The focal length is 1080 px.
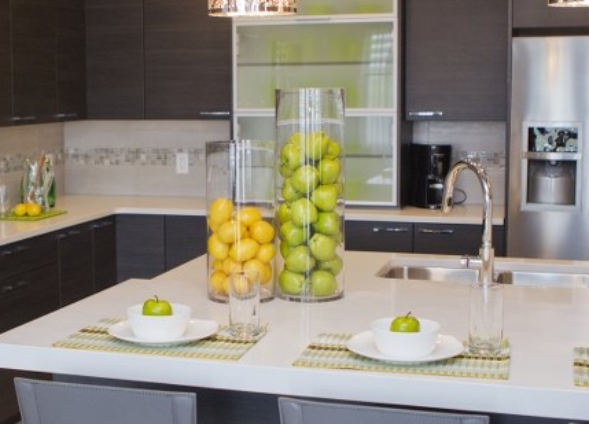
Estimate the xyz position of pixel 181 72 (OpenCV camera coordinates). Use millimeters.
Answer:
(-613, -762, 5859)

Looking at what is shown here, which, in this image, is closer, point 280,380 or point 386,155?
point 280,380

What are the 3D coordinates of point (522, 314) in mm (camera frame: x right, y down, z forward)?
(620, 280, 2969)

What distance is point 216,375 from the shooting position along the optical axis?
2479mm

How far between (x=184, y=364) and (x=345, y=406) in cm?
47

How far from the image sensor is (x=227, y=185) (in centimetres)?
305

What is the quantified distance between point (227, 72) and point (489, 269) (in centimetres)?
317

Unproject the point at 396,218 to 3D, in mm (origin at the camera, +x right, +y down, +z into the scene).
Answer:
(494, 33, 5291)

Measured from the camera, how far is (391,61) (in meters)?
5.48

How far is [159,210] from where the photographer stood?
564 centimetres

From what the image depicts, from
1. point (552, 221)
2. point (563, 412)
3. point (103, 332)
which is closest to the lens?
point (563, 412)

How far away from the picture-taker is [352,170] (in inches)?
221

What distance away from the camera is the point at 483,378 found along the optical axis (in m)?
2.33

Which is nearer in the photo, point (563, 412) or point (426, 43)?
point (563, 412)

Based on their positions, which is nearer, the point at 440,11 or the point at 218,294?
the point at 218,294

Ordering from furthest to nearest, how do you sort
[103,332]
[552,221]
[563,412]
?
1. [552,221]
2. [103,332]
3. [563,412]

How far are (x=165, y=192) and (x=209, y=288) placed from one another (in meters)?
3.16

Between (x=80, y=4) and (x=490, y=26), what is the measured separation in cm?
223

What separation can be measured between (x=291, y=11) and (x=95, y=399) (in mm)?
1347

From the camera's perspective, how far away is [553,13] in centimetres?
514

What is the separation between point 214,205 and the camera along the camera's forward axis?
9.99ft

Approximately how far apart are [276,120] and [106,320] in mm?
744

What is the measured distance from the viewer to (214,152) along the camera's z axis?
3.08 meters
